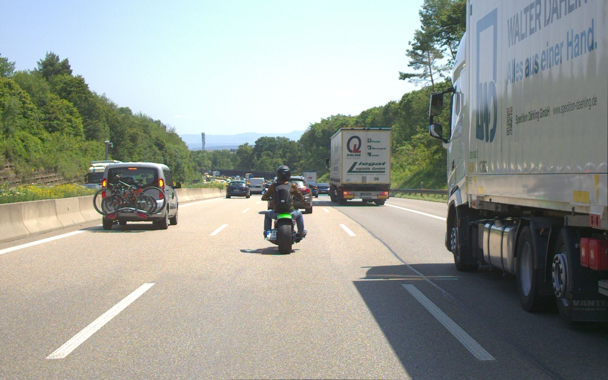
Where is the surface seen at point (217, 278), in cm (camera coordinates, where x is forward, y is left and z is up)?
(1555, 121, -132)

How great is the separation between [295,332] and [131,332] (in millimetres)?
1564

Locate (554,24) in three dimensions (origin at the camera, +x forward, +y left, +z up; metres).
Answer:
(10.77, -2.50, 1.59)

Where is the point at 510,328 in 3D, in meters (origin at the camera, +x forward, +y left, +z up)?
(10.85, -2.09, -1.41)

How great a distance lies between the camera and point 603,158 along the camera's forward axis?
29.7 ft

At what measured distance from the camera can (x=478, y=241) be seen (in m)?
15.5

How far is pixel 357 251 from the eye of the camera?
21.2 meters

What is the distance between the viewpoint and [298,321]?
11122 millimetres

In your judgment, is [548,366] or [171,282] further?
[171,282]

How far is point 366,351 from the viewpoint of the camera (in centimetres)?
935

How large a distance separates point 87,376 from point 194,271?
28.6 feet

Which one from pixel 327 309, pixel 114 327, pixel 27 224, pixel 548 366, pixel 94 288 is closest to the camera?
pixel 548 366

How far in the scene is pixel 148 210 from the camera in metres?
27.8

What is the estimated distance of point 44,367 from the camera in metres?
8.42

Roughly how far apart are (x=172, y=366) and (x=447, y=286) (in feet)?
22.6

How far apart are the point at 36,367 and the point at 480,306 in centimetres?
582

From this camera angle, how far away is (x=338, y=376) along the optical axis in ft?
26.8

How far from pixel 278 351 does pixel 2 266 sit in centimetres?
939

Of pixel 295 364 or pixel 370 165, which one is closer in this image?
pixel 295 364

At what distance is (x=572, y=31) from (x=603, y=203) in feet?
6.18

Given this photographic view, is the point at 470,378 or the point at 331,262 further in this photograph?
the point at 331,262

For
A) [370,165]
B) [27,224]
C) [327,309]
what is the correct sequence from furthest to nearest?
[370,165], [27,224], [327,309]

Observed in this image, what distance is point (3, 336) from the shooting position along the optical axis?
33.1ft
